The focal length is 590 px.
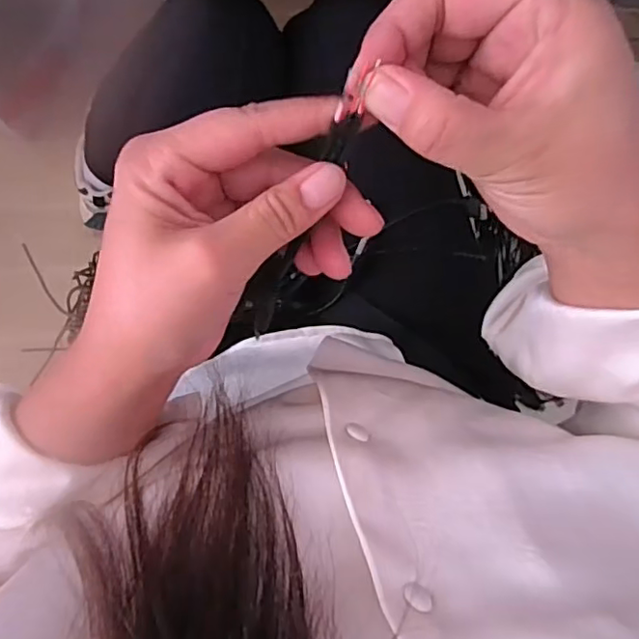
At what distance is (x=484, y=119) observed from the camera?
18.7 cm

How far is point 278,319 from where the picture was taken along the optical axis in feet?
1.464

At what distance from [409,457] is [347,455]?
0.095ft

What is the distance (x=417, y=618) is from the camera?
0.721 ft

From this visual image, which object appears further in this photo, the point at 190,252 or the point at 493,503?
the point at 493,503

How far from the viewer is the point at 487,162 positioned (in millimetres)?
192

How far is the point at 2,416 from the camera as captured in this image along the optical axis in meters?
0.248

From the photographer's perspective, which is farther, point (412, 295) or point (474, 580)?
point (412, 295)

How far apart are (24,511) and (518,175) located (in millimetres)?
228

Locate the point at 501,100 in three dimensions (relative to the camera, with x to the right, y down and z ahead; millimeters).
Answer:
(60, -74, 200)

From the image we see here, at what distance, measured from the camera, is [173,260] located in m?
0.196

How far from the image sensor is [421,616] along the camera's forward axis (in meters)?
0.221

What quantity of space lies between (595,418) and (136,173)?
28.4 cm

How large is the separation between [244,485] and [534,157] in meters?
0.162

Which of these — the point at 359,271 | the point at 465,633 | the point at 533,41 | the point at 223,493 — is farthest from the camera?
the point at 359,271

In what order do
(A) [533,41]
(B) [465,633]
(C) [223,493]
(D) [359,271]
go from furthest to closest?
(D) [359,271] → (C) [223,493] → (B) [465,633] → (A) [533,41]

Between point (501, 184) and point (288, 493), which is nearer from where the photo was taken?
point (501, 184)

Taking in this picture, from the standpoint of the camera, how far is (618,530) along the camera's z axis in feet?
0.820

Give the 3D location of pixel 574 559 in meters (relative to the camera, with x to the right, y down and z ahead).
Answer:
(0.093, 0.088, 0.237)

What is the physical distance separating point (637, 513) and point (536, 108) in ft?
0.549

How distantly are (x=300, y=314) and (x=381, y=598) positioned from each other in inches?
10.20

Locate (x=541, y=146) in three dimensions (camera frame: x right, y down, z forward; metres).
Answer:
(0.070, -0.056, 0.193)

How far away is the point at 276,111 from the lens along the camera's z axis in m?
0.201
